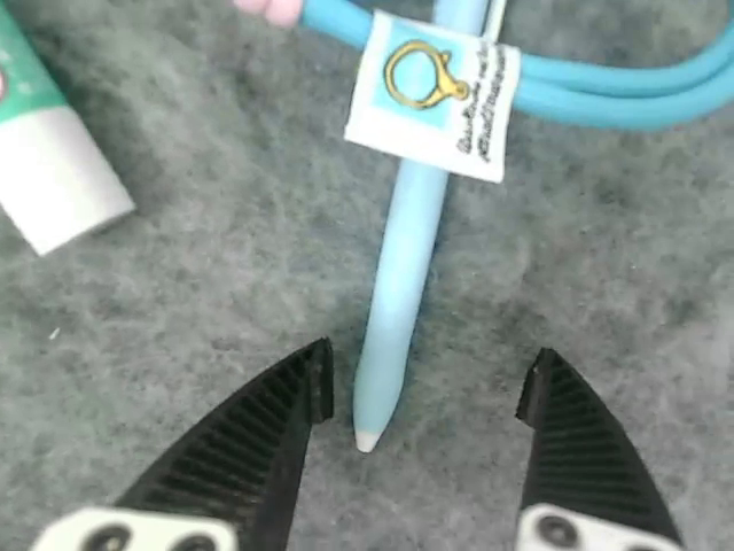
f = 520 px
Prompt: Seen from the camera, which is farther off, the white tag seen at (435,93) or the pen seen at (401,264)? Tell me briefly.
Response: The pen is the more distant one.

Prompt: Hey, which is nearer the camera, the spot at pixel (65,107) or the spot at pixel (399,529)? Tell me briefly.
Response: It looks like the spot at pixel (65,107) is nearer.

Prompt: please estimate depth for the spot at pixel (56,413)
Tell me briefly.
Response: About 118 mm.

Prompt: what is distance of the spot at pixel (283,148) to the camera
Tell me briefly.
Response: Its depth is about 112 mm.

Prompt: Camera distance of the spot at pixel (513,382)? Tell me briefly.
Response: About 129 mm from the camera.

